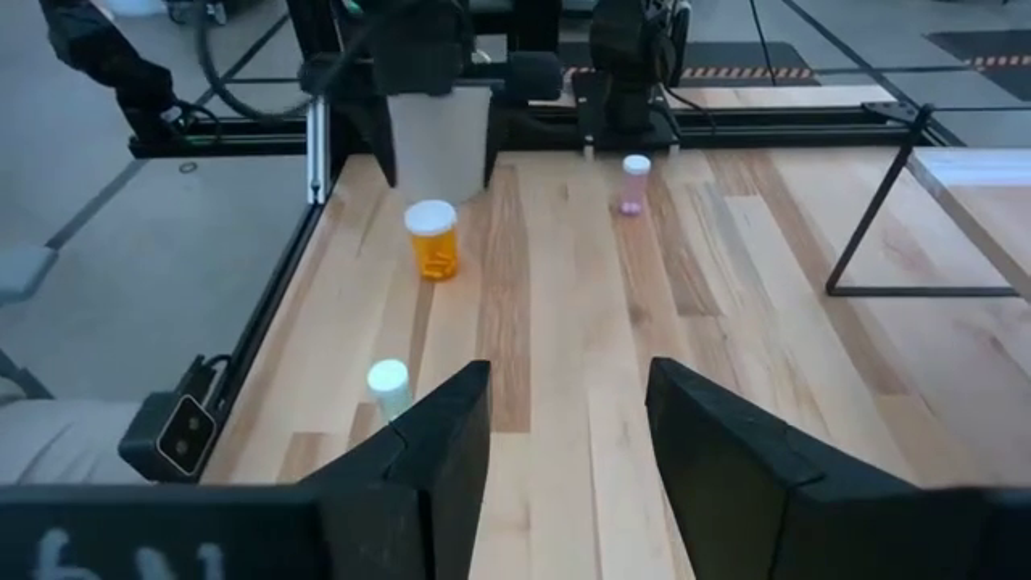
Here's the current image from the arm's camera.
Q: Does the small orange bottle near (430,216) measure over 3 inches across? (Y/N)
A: N
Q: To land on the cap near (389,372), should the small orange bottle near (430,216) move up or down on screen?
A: Down
